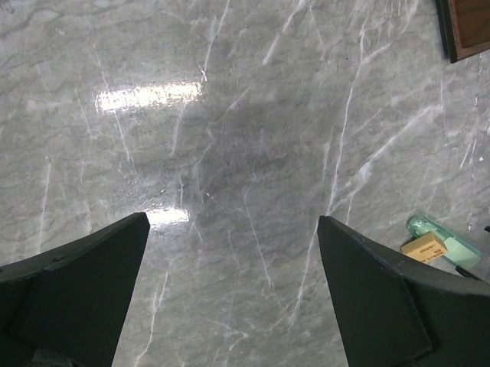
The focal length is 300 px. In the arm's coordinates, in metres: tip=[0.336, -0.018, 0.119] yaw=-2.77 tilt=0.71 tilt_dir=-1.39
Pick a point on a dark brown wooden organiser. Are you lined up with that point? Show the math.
Dark brown wooden organiser: pixel (463, 18)
Going straight down, the gripper lands at: (218, 182)
Error right in the image ≈ 0.191 m
Error up in the image ≈ 0.132 m
Image right, in the arm's axes = (cos(yaw), sin(yaw)) = (cos(-2.77), sin(-2.77)) = (-0.932, -0.363)
Image up, in the arm's axes = (-sin(yaw), cos(yaw)) = (0.363, -0.932)
Move = error right × image right + error up × image up = 0.191 × (-0.932, -0.363) + 0.132 × (0.363, -0.932) = (-0.130, -0.192) m
Goal = tip + move = (0.336, -0.018) + (-0.130, -0.192) = (0.206, -0.210) m
Length of the move = √((-0.130)² + (-0.192)²) = 0.232 m
Lined up (within 0.02 m)? 0.232 ≥ 0.02, so no
